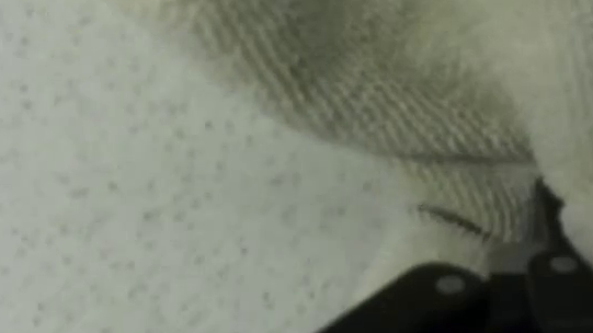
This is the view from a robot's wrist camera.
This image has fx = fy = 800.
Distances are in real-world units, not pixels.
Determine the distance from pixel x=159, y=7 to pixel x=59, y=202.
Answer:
approx. 6.1 cm
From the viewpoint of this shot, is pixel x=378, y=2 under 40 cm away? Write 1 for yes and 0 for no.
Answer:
1
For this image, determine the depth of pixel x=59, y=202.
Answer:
approx. 19.0 cm
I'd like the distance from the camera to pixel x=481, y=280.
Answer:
approx. 12.1 cm
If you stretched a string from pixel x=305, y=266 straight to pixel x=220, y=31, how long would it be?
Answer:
approx. 6.1 cm
